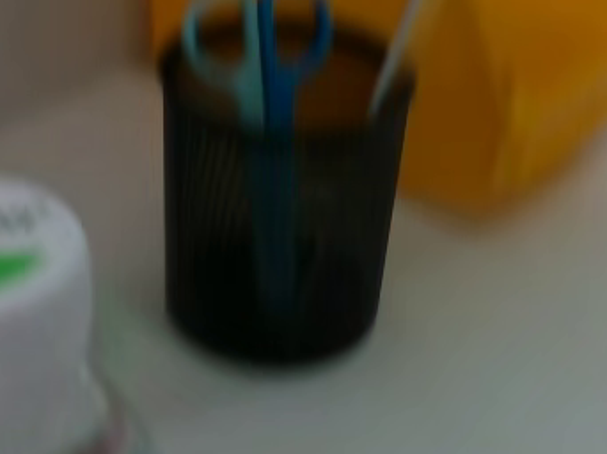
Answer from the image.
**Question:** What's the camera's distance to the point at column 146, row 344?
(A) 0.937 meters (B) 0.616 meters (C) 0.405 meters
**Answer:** C

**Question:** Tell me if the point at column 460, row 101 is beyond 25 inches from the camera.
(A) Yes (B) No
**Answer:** B

